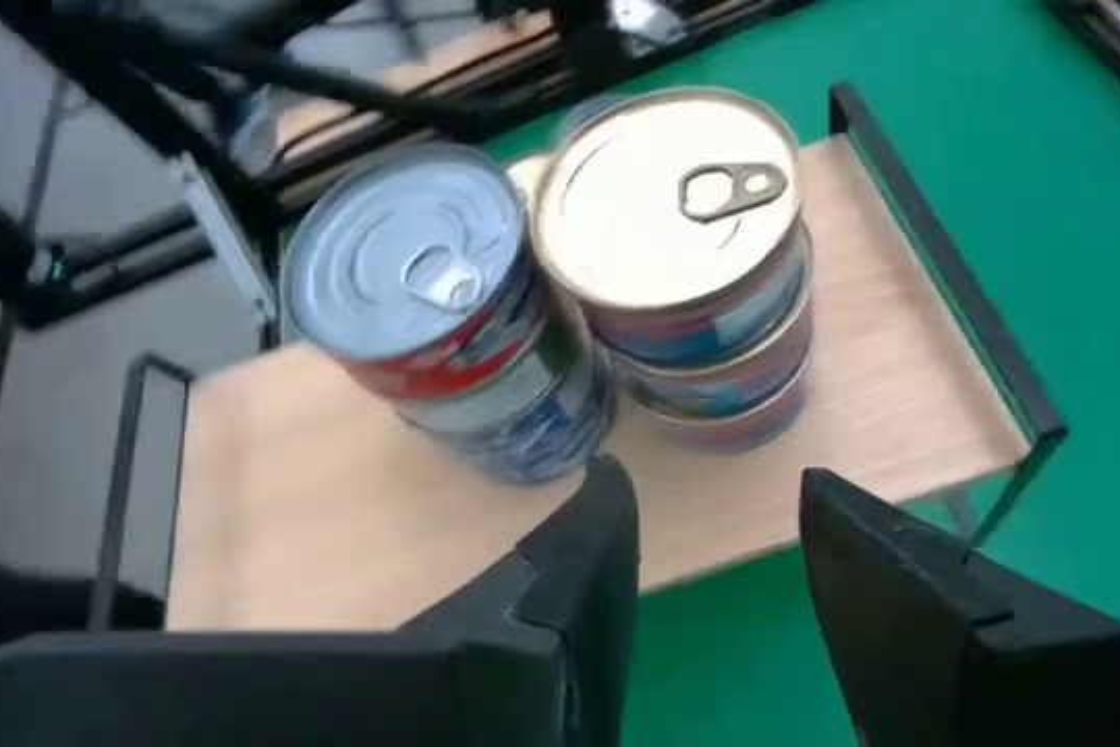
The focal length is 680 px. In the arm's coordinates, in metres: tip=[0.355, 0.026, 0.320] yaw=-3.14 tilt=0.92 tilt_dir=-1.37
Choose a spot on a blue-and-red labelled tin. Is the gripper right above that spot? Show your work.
Blue-and-red labelled tin: pixel (729, 434)
Where the gripper would land: (823, 693)
Gap right in the image ≈ -0.020 m
Gap up in the image ≈ 0.081 m
Image right, in the arm's axes = (cos(yaw), sin(yaw)) = (cos(-3.14), sin(-3.14)) = (-1.000, -0.002)
Image up, in the arm's axes = (-sin(yaw), cos(yaw)) = (0.002, -1.000)
Move = gap right × image right + gap up × image up = -0.020 × (-1.000, -0.002) + 0.081 × (0.002, -1.000) = (0.020, -0.081) m
New position = tip + move = (0.355, 0.026) + (0.020, -0.081) = (0.375, -0.055) m
Length of the move = √(0.020² + (-0.081)²) = 0.083 m
Lined up (within 0.02 m)? 0.083 ≥ 0.02, so no
